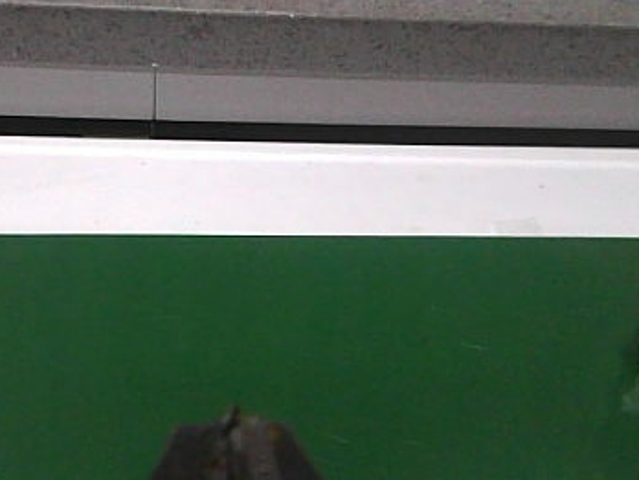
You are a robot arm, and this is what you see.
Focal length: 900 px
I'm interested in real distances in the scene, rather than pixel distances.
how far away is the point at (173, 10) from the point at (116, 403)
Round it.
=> roughly 26 centimeters
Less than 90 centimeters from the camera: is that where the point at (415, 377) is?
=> yep
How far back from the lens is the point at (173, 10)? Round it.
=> 52 centimeters from the camera.
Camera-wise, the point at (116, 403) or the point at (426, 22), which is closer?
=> That's the point at (116, 403).
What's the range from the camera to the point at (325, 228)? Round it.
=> Looks like 55 centimeters.
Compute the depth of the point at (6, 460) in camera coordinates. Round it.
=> Somewhere near 32 centimeters.
